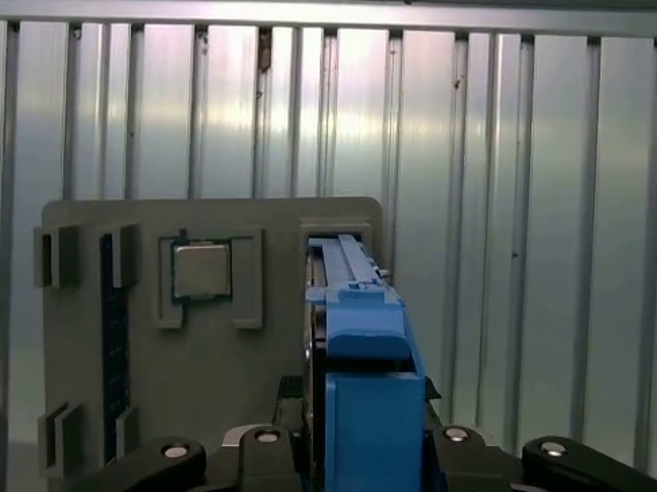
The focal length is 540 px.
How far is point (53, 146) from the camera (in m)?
0.335
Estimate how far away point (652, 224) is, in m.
0.323
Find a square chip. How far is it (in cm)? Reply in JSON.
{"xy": [203, 267], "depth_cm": 31.3}
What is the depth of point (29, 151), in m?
0.335
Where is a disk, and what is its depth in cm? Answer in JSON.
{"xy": [362, 391], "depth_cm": 11.4}
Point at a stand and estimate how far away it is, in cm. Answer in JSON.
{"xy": [77, 321], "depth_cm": 32.5}
